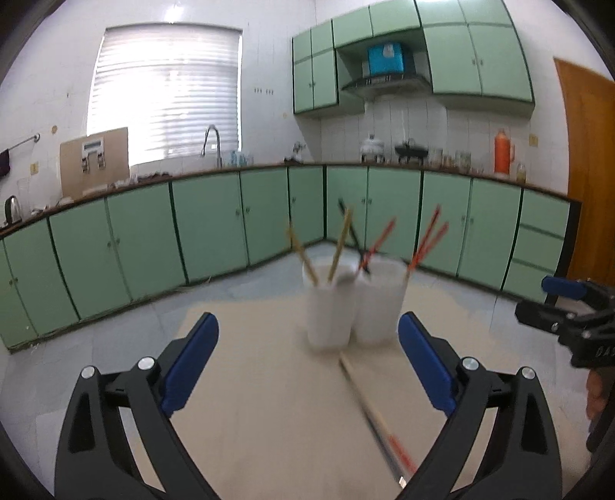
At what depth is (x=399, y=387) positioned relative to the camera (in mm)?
262

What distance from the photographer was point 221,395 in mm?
256

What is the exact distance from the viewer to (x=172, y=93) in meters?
1.42

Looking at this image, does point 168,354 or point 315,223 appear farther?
point 315,223

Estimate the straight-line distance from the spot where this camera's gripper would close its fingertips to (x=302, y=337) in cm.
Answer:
26.4

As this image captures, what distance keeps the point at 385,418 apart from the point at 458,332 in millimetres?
223

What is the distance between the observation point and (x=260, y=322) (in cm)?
41.2

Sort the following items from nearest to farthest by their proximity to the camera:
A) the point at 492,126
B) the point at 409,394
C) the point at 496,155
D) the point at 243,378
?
the point at 409,394 → the point at 243,378 → the point at 496,155 → the point at 492,126

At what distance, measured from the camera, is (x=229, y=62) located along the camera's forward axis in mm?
1645

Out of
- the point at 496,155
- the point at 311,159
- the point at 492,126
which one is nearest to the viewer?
the point at 496,155

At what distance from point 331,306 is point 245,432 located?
0.20 metres

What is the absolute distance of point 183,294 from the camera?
1.43 metres

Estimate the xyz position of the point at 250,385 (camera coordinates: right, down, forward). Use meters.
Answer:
(-0.079, 0.178, 0.276)

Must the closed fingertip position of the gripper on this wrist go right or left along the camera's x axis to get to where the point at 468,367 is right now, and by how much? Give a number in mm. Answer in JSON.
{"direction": "right", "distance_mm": 58}

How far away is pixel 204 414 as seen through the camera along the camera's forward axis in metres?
0.22

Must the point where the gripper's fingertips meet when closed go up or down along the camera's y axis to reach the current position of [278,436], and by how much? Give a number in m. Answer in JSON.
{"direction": "down", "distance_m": 0.170}

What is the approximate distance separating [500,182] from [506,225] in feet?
0.90

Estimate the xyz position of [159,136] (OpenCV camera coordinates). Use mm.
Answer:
(-1233, -960, 1488)

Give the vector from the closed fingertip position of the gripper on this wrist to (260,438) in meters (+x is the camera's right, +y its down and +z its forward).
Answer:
(-0.054, 0.173, 0.070)

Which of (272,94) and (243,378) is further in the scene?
(272,94)

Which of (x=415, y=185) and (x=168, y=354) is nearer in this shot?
(x=168, y=354)

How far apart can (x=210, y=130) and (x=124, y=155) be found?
81.5 cm

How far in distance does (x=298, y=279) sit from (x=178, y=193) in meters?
1.00

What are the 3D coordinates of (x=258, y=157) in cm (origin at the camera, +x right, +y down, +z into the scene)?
(-51.0, -95.7, 220.4)

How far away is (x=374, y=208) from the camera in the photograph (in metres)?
1.85

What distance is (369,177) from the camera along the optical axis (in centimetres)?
179.0

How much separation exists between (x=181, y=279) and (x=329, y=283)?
1459mm
